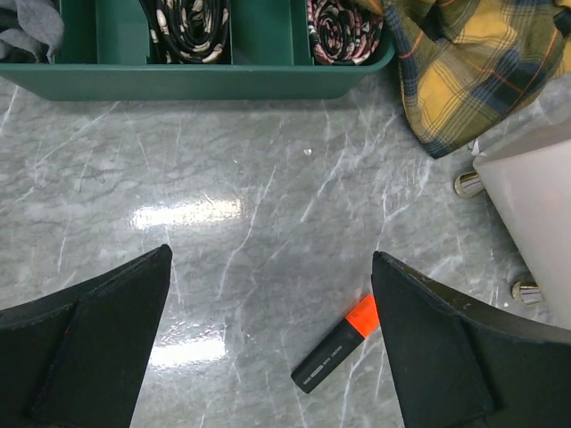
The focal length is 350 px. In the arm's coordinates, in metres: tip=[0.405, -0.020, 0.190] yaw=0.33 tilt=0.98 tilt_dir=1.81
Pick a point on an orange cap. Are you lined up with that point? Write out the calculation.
Orange cap: pixel (363, 316)
Where the gripper would land, going straight down: (251, 251)
Offset right in the picture ≈ 0.103 m
Offset up in the picture ≈ -0.058 m
Picture right, in the arm's axes = (cos(yaw), sin(yaw)) = (cos(0.33), sin(0.33)) = (0.946, 0.324)
Picture up, in the arm's axes = (-sin(yaw), cos(yaw)) = (-0.324, 0.946)
Move = offset right × picture right + offset up × picture up = 0.103 × (0.946, 0.324) + (-0.058) × (-0.324, 0.946) = (0.116, -0.021) m
New position = tip + move = (0.405, -0.020) + (0.116, -0.021) = (0.521, -0.041) m
Distance to move = √(0.116² + (-0.021)²) = 0.118 m
Lined up (within 0.02 m)? 0.118 ≥ 0.02, so no
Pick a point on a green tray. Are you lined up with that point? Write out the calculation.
Green tray: pixel (278, 22)
Where the gripper would land, going straight down: (251, 251)
Offset right in the picture ≈ 0.019 m
Offset up in the picture ≈ 0.216 m
Picture right, in the arm's axes = (cos(yaw), sin(yaw)) = (cos(0.33), sin(0.33)) = (0.946, 0.324)
Picture up, in the arm's axes = (-sin(yaw), cos(yaw)) = (-0.324, 0.946)
Move = offset right × picture right + offset up × picture up = 0.019 × (0.946, 0.324) + 0.216 × (-0.324, 0.946) = (-0.052, 0.210) m
New position = tip + move = (0.405, -0.020) + (-0.052, 0.210) = (0.353, 0.190) m
Distance to move = √((-0.052)² + 0.210²) = 0.216 m
Lined up (within 0.02 m)? 0.216 ≥ 0.02, so no
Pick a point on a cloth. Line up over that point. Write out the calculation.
Cloth: pixel (189, 28)
Where the gripper would land, going straight down: (251, 251)
Offset right in the picture ≈ -0.057 m
Offset up in the picture ≈ 0.181 m
Picture right, in the arm's axes = (cos(yaw), sin(yaw)) = (cos(0.33), sin(0.33)) = (0.946, 0.324)
Picture up, in the arm's axes = (-sin(yaw), cos(yaw)) = (-0.324, 0.946)
Move = offset right × picture right + offset up × picture up = -0.057 × (0.946, 0.324) + 0.181 × (-0.324, 0.946) = (-0.113, 0.153) m
New position = tip + move = (0.405, -0.020) + (-0.113, 0.153) = (0.292, 0.133) m
Distance to move = √((-0.113)² + 0.153²) = 0.190 m
Lined up before moving (within 0.02 m)? 0.190 ≥ 0.02, so no
